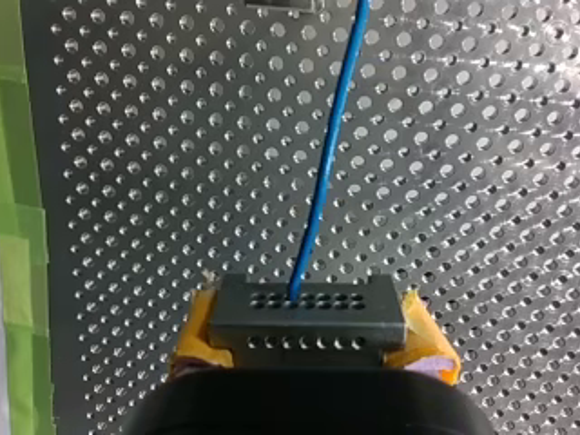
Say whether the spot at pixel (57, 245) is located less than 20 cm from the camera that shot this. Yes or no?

no

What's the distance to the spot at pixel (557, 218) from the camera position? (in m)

0.368 m, roughly.

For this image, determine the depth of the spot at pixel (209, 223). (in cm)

Around 40.6 cm.

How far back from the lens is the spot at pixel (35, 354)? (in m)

The camera is 0.470 m from the spot at pixel (35, 354).

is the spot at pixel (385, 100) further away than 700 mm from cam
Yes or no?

no

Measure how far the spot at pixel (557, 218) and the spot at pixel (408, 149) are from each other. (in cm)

Looks like 11.1 cm.

